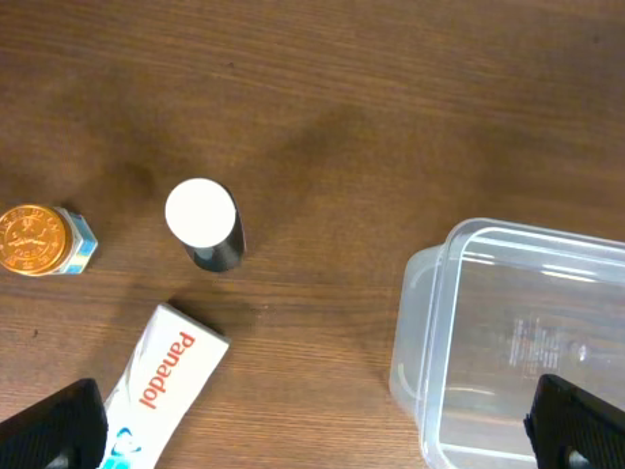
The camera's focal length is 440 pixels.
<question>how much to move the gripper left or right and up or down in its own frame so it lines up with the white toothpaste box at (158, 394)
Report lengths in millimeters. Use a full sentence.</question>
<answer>The in-plane displacement from the gripper axis to the white toothpaste box at (158, 394) amounts to 97 mm left and 122 mm down.</answer>
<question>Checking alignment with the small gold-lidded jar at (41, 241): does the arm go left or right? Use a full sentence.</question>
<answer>Relative to the end effector, the small gold-lidded jar at (41, 241) falls on the left.</answer>
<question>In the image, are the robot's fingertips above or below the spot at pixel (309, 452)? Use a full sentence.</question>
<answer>The robot's fingertips appear above the spot at pixel (309, 452) in the image.</answer>
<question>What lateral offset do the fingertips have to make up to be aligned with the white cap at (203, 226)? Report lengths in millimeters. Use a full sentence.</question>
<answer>The lateral shift required before the jaws line up with the white cap at (203, 226) is 53 mm left.</answer>
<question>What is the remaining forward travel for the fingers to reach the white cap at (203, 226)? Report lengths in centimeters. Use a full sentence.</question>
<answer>Counting only the direction the gripper points, the white cap at (203, 226) is ahead of the jaw tips by 10.9 cm.</answer>
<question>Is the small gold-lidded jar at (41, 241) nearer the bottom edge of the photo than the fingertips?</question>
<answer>No.</answer>
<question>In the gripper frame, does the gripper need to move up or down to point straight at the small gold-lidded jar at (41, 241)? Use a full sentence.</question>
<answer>In the end effector's frame, pointing straight at the small gold-lidded jar at (41, 241) requires the gripper to move down.</answer>
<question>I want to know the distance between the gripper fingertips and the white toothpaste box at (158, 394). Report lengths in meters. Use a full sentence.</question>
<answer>The white toothpaste box at (158, 394) is located 0.200 m from the end effector's fingertips.</answer>
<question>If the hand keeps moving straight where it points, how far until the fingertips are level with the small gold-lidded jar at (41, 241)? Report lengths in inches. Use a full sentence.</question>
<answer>Along the tool axis, the small gold-lidded jar at (41, 241) sits beyond the tool tip by 5.7 in.</answer>
